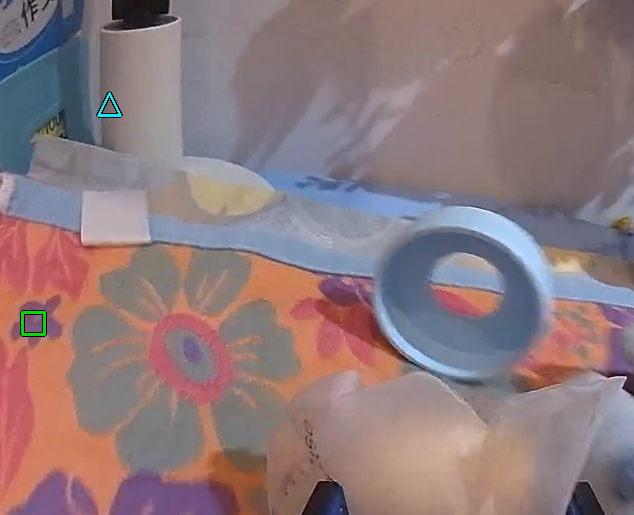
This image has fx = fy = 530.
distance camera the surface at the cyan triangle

0.268 m.

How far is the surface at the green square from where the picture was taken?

0.198 m.

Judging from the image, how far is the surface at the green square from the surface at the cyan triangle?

0.128 m.

